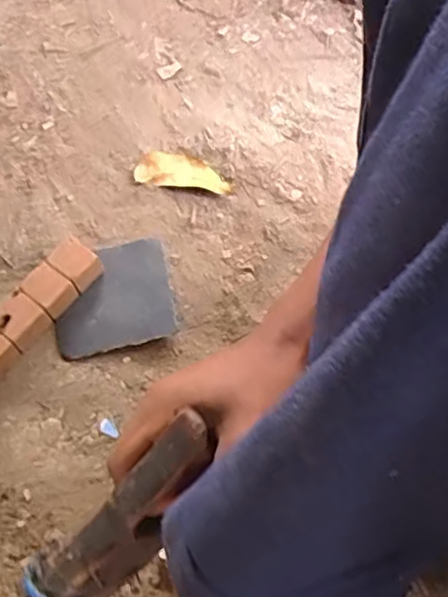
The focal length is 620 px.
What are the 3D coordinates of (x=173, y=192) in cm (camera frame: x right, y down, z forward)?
(-5.4, -11.5, 66.4)

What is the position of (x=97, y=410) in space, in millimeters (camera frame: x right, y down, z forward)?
(-115, 101, 564)

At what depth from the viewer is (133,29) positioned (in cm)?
78.6

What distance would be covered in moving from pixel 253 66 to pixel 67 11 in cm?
25.5

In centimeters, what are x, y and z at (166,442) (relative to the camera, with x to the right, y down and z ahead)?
(-2.7, 6.8, 29.7)

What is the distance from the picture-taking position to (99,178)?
678 mm

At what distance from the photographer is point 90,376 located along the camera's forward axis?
1.896ft

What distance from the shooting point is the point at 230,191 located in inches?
26.21

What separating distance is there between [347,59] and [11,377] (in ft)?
1.768

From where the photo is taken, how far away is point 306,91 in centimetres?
73.7

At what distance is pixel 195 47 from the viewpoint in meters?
0.774

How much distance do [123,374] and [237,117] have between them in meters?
0.329

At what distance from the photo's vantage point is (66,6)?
80.6cm

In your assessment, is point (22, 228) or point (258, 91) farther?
point (258, 91)

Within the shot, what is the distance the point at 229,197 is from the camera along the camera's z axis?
26.13 inches

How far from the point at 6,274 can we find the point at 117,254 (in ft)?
0.373

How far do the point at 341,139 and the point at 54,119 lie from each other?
0.328m

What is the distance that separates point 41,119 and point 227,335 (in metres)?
0.344

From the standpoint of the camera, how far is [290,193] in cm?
66.0

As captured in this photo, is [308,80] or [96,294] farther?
[308,80]
